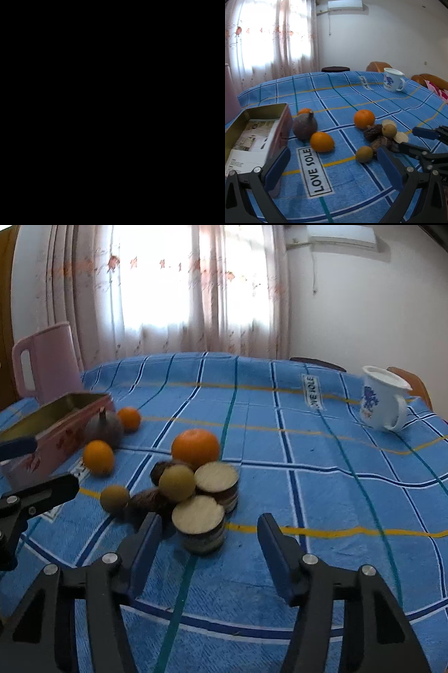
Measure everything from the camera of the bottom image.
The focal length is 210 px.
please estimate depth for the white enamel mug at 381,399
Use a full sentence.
The white enamel mug at 381,399 appears at a camera distance of 27.7 centimeters.
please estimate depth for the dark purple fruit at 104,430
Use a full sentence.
The dark purple fruit at 104,430 appears at a camera distance of 21.6 centimeters.
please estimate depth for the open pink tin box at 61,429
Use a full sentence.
The open pink tin box at 61,429 appears at a camera distance of 20.6 centimeters.
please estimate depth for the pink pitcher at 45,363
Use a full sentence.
The pink pitcher at 45,363 appears at a camera distance of 35.1 centimeters.
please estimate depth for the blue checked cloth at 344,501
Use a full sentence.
The blue checked cloth at 344,501 appears at a camera distance of 16.7 centimeters.
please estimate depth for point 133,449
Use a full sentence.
Point 133,449 appears at a camera distance of 23.7 centimeters.
